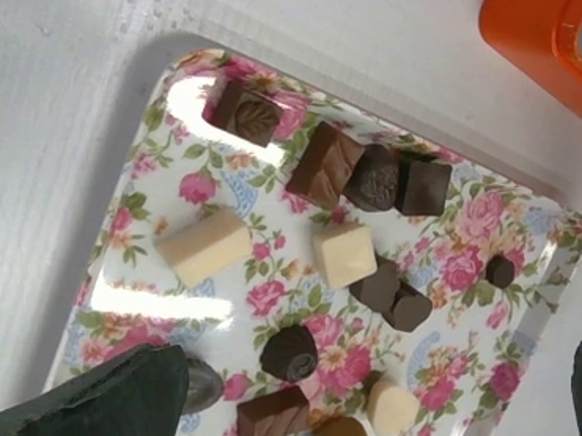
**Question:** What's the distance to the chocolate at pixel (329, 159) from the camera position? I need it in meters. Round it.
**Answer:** 0.30 meters

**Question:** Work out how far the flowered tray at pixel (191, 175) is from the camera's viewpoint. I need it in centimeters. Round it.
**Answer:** 28 centimeters

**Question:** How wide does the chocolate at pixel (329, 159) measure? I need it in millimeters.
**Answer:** 23 millimeters

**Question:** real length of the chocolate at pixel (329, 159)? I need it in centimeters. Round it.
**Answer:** 3 centimeters

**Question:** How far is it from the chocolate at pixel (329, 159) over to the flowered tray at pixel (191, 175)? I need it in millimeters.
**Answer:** 60 millimeters

